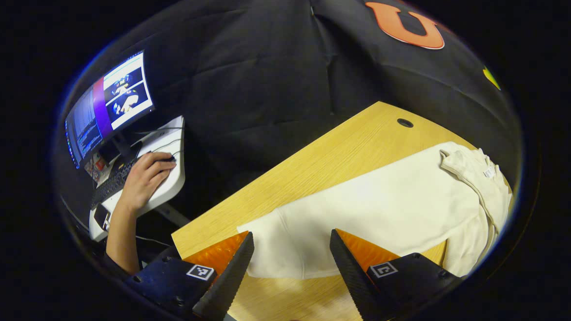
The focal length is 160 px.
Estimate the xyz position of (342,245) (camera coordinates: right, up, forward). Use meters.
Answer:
(0.046, -0.078, 0.103)

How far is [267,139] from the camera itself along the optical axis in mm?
795

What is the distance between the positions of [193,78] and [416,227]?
2.887 feet

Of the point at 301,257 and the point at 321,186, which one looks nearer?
the point at 301,257

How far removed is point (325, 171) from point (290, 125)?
557mm

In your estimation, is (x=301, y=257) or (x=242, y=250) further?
(x=301, y=257)

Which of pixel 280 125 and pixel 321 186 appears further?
pixel 280 125

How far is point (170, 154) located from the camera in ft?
1.02

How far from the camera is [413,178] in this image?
0.20 m

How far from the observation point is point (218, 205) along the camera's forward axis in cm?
21.9

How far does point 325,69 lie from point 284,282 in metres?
0.78

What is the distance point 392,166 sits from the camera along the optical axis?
234 millimetres

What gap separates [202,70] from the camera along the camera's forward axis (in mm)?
503

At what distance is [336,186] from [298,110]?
58.6 centimetres

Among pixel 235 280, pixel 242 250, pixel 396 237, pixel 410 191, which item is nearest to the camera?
pixel 235 280

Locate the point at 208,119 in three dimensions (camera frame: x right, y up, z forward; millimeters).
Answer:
(-373, 228, 671)

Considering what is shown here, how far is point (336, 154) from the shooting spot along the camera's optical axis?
0.28 metres

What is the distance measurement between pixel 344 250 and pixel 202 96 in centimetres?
77.2

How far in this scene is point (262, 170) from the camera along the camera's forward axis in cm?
92.6

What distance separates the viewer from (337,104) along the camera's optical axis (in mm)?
683

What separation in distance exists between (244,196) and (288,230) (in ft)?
0.30

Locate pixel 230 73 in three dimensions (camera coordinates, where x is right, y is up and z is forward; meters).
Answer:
(-0.240, 0.429, 0.546)

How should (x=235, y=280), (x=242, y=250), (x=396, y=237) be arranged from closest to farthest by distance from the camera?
(x=235, y=280) < (x=242, y=250) < (x=396, y=237)
